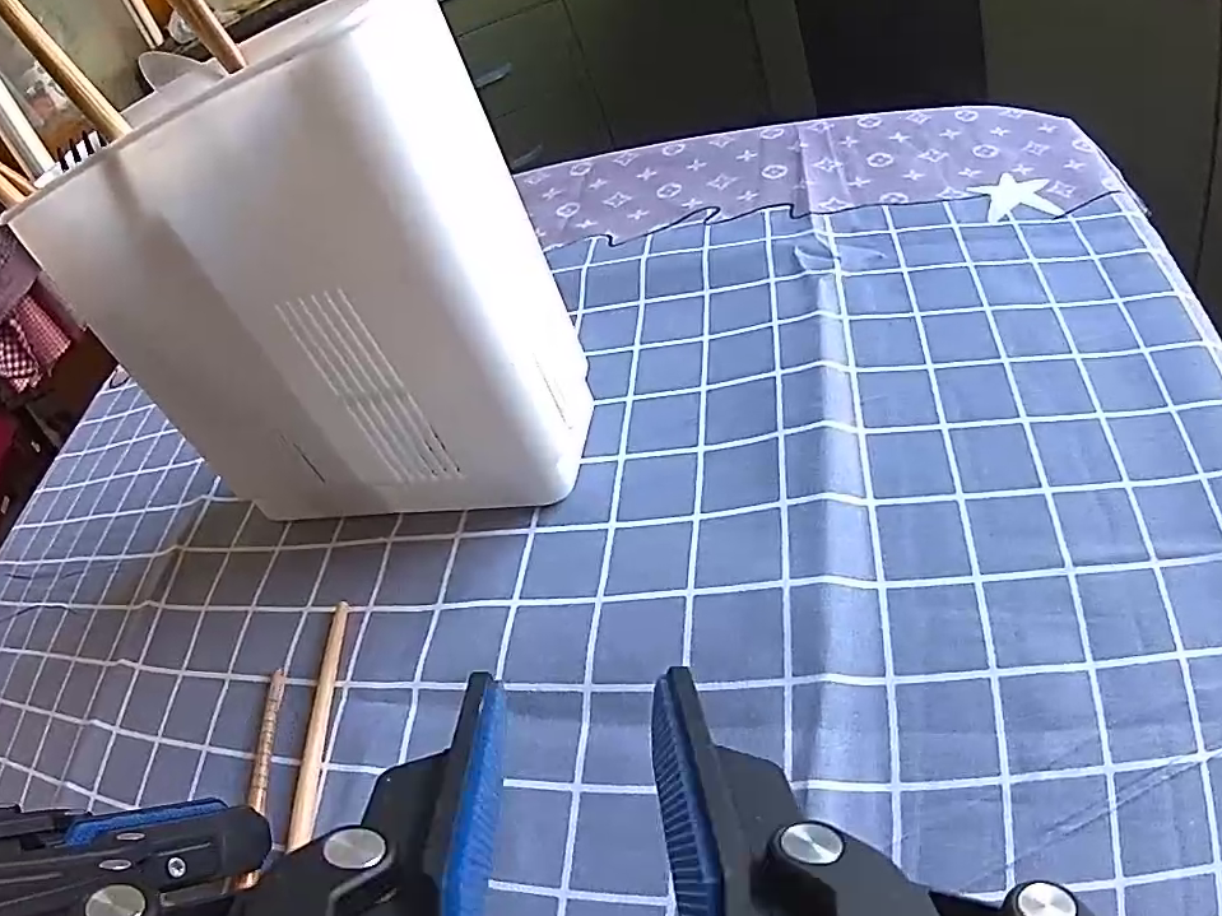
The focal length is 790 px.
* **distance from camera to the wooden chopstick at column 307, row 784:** 8.2 inches
